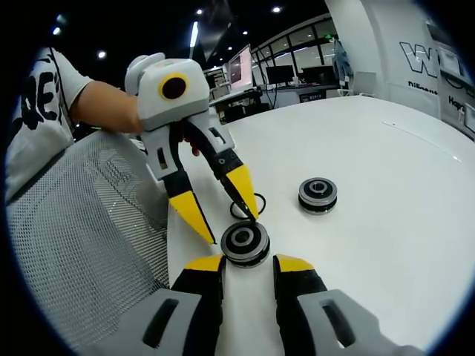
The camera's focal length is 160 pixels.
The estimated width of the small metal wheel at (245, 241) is 0.039 meters.
